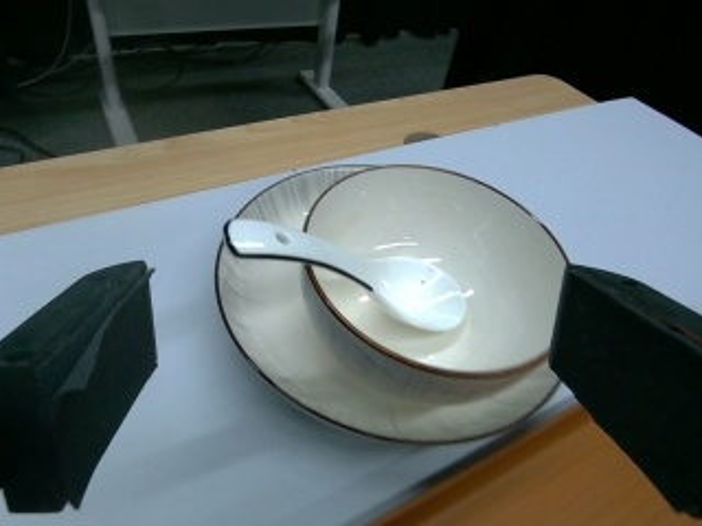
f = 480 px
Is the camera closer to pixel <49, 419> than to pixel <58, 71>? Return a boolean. true
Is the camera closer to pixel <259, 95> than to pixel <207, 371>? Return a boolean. false
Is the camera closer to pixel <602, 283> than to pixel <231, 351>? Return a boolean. true
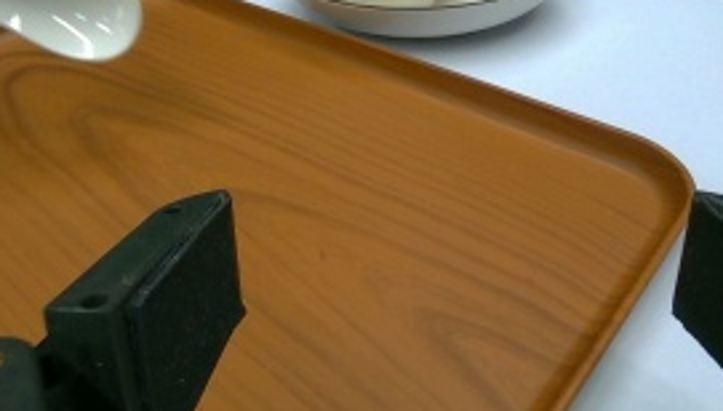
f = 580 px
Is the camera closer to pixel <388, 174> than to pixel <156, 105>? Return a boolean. true
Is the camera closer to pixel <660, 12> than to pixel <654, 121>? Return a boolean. false
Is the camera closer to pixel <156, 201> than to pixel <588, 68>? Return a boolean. true
